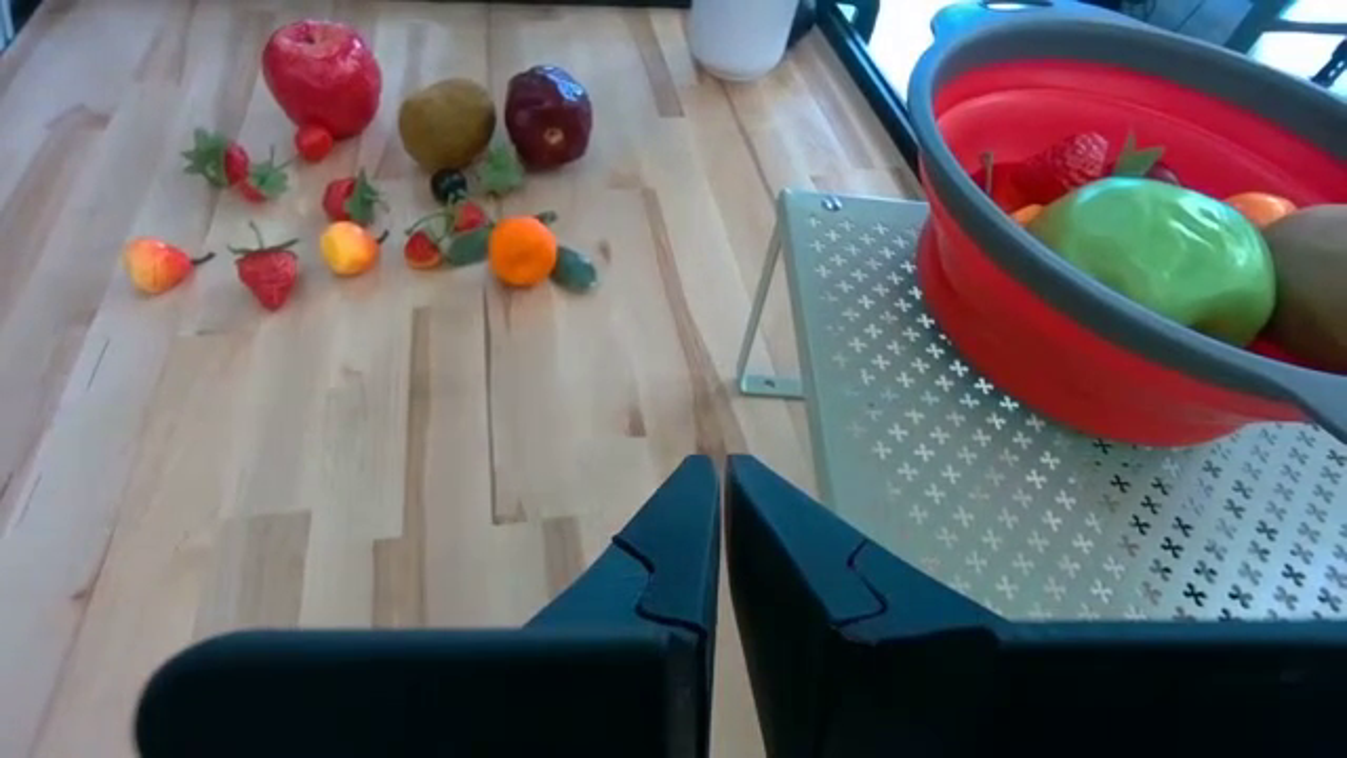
In this image, is the small orange fruit near (520, 245) narrower than 2.9 cm?
=> no
In terms of depth, which comes first from the camera: the brown kiwi near (1308, 238) or the small orange fruit near (520, 245)?
=> brown kiwi
